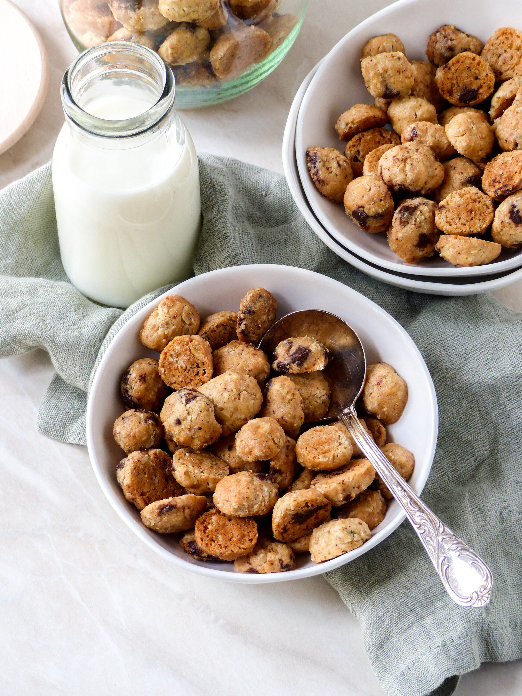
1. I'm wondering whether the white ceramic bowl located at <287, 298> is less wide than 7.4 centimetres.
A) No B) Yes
A
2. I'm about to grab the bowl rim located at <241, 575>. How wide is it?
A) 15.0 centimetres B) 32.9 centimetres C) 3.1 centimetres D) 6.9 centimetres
A
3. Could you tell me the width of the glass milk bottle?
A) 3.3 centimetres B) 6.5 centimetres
B
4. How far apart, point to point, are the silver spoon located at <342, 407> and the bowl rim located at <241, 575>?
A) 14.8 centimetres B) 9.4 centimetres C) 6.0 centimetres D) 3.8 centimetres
B
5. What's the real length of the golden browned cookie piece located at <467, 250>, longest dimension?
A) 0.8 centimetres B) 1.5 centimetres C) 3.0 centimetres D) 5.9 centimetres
C
